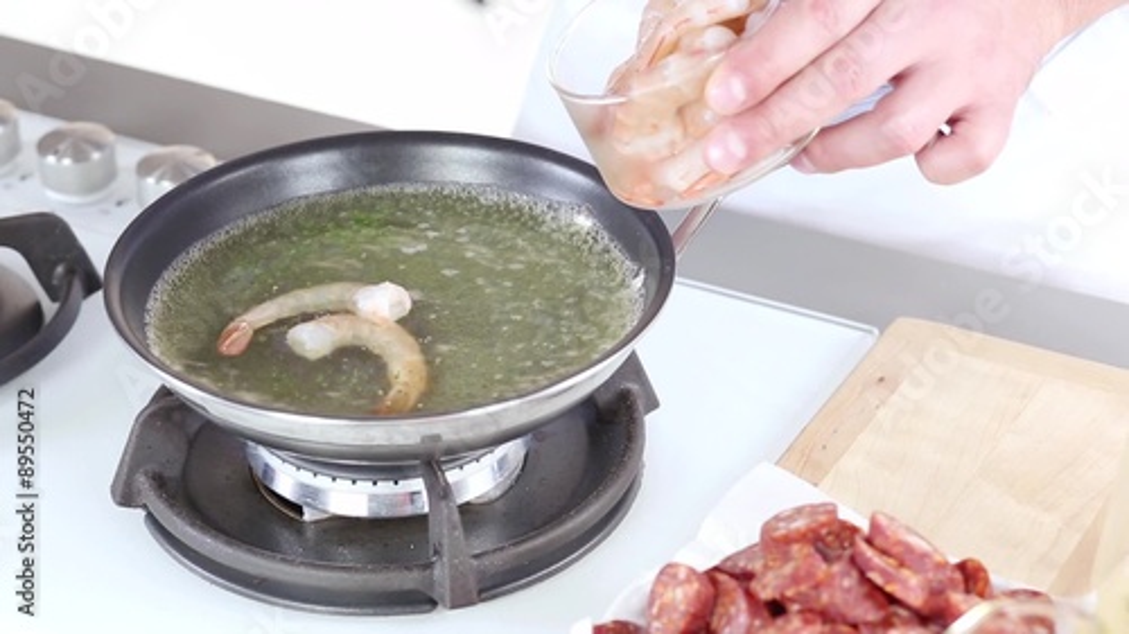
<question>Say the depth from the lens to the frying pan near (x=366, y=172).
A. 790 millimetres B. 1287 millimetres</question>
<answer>B</answer>
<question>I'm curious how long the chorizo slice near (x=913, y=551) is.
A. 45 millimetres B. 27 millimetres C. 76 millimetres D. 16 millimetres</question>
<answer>A</answer>
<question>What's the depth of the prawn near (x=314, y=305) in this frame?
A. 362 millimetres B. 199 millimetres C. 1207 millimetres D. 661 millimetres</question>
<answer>C</answer>
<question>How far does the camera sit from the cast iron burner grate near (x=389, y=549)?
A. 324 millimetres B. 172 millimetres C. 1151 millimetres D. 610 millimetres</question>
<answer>C</answer>
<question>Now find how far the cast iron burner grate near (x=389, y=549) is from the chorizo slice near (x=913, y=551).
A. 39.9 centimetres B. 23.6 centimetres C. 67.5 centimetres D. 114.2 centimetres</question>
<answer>B</answer>
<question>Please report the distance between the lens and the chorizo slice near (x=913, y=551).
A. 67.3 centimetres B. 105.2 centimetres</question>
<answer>B</answer>
